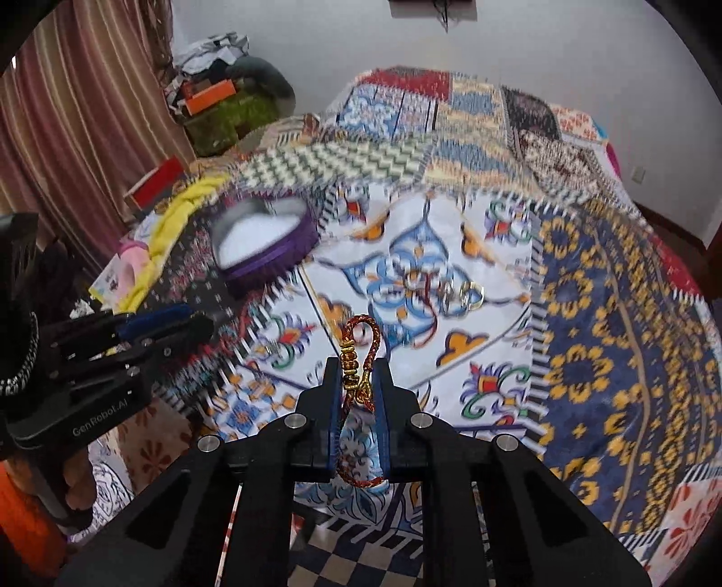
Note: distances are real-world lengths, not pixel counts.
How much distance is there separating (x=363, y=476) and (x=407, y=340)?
0.09 metres

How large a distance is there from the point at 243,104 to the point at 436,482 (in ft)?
5.77

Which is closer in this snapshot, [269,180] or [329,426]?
[329,426]

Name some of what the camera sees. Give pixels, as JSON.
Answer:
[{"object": "braided red-and-gold cord bracelet", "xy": [361, 357]}]

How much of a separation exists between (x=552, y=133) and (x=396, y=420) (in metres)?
0.71

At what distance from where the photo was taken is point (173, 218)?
1.434ft

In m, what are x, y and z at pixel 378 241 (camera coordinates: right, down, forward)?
(0.022, -0.048, 0.234)

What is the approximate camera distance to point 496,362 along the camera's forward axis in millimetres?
158

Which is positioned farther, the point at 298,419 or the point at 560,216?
the point at 560,216

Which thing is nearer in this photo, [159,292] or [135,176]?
[159,292]

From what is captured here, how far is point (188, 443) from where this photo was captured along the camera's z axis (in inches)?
5.70

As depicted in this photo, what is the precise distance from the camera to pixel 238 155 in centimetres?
93.3

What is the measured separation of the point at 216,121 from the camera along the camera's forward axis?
119.2cm

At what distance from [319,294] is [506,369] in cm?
14.3

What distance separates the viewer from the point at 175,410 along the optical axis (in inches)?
6.25

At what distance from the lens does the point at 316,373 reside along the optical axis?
17.2cm

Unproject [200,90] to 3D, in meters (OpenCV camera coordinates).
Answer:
(-0.830, -1.137, 1.034)

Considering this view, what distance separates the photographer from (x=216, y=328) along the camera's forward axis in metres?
0.20
